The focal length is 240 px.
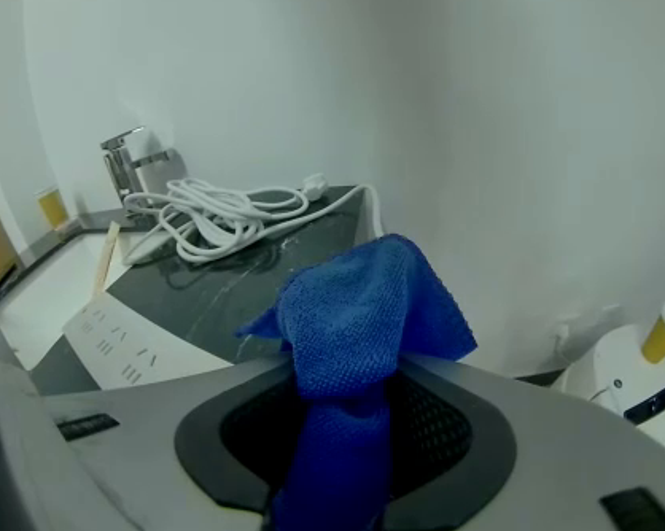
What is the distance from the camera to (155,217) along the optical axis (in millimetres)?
492

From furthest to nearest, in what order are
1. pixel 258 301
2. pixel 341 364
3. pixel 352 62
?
pixel 352 62
pixel 258 301
pixel 341 364

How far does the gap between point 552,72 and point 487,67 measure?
0.445ft

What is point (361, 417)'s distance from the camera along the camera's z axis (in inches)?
3.47

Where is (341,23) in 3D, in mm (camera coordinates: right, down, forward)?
(8, -391, 275)

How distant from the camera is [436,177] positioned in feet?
1.322

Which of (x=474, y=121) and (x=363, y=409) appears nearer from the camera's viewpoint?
(x=363, y=409)

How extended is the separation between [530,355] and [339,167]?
85.8 cm

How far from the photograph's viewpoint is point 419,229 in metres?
0.473

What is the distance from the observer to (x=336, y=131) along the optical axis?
0.388 metres

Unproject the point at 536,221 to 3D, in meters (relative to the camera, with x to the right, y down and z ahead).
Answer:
(0.439, -0.080, 0.413)

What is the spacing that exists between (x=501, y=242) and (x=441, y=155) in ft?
0.804

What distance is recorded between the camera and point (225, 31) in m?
0.301

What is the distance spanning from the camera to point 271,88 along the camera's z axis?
359 millimetres

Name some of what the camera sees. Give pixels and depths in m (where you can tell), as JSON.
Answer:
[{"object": "power strip", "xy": [120, 339]}, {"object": "cloth", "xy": [352, 325], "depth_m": 0.089}]

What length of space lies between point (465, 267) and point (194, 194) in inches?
21.81

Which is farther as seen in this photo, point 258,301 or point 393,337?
point 258,301

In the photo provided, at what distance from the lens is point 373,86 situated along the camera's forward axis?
33.1 cm
